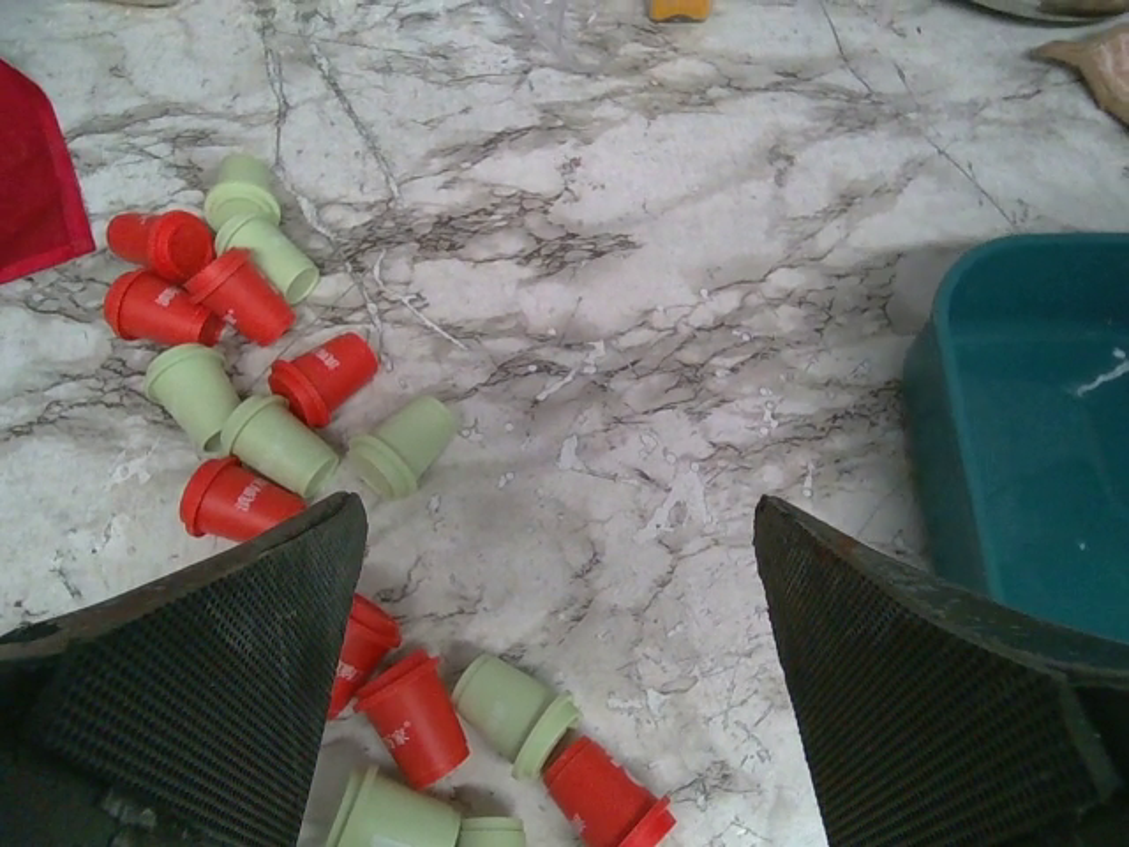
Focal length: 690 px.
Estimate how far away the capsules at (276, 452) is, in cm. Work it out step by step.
True size ~ 2.8 cm
Edges: (263, 475), (295, 419)
Size in the image = sqrt((295 - 263)**2 + (475 - 419)**2) = 64 px
Distance from the camera = focal length * true size / size in the image = 690 * 2.8 / 64 = 30.2 cm
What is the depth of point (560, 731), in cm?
24.9
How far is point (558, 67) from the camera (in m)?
0.44
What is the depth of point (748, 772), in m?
0.27
